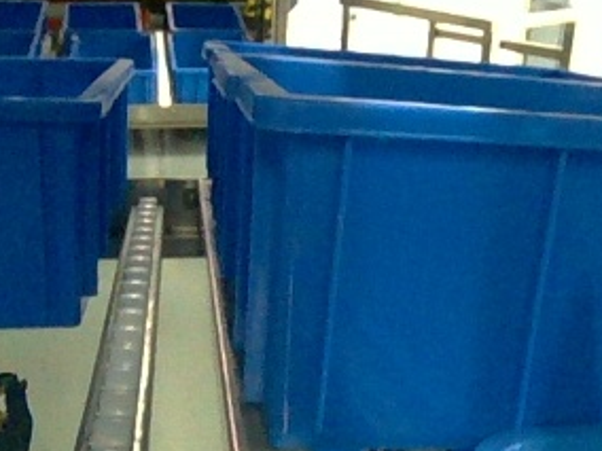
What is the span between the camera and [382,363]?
1.341 feet

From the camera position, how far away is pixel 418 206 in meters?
0.387

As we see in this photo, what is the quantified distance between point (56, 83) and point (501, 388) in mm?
723

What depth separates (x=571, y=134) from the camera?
1.247 feet

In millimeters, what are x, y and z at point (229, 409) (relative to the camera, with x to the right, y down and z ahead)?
(-36, 97, 453)

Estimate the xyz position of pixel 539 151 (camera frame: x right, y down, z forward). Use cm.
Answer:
(11.0, -3.4, 38.7)

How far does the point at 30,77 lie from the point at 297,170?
2.280ft

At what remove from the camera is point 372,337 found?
404 millimetres

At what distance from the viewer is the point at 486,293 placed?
0.406 metres

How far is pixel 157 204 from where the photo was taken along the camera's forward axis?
1.011 meters

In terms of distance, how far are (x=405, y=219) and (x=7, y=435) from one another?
1.007ft

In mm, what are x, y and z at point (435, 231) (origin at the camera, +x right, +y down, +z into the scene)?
(63, 3, 392)

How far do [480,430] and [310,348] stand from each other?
10.0cm

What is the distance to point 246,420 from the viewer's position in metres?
0.440

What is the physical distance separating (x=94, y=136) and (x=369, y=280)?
0.983 feet

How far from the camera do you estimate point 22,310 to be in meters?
0.631

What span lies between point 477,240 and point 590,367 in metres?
0.098

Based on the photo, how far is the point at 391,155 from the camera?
1.238 ft
